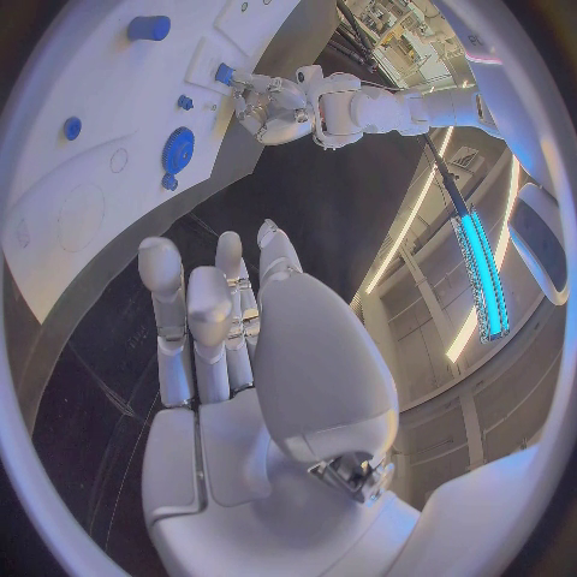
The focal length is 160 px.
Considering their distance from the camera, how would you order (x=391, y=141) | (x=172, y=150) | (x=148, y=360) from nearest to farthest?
1. (x=172, y=150)
2. (x=148, y=360)
3. (x=391, y=141)

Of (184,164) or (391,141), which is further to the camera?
(391,141)

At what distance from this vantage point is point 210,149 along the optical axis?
278 mm

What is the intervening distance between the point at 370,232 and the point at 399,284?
1.95 m

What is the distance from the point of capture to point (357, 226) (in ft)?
3.34

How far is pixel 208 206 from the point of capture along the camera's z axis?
0.84m

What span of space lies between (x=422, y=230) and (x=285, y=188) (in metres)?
2.88

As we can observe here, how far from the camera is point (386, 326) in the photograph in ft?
6.82

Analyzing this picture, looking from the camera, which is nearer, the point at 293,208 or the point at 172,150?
the point at 172,150

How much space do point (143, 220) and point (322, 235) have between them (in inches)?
38.92

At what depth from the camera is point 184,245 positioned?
2.172ft

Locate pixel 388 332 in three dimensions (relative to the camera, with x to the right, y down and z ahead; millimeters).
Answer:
(1551, 520, 2046)

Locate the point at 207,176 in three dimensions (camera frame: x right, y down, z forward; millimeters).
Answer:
(-185, -220, 337)

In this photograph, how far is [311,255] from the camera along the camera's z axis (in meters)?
1.09

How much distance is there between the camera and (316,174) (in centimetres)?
86.1

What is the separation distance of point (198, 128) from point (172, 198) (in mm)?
117

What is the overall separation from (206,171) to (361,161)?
0.95 metres

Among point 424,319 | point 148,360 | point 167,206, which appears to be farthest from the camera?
point 424,319

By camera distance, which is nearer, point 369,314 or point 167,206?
point 167,206

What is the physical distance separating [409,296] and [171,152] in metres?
2.96

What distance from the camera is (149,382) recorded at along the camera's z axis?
0.51 meters

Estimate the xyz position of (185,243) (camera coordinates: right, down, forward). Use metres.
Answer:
(-0.454, -0.167, 0.669)

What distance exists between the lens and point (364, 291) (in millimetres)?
2104
